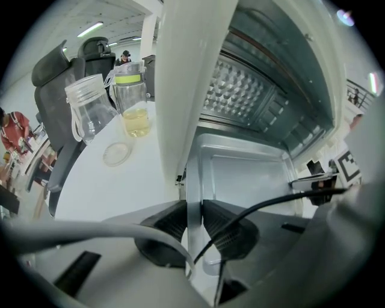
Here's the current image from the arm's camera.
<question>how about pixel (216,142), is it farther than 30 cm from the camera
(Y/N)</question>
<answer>N</answer>
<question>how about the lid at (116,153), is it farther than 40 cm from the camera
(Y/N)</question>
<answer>N</answer>
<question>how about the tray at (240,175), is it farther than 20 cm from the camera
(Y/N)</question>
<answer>N</answer>
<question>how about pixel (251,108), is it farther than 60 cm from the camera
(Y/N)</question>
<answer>N</answer>
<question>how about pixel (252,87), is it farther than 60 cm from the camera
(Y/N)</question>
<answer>N</answer>
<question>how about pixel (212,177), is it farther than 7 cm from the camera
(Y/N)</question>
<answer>Y</answer>
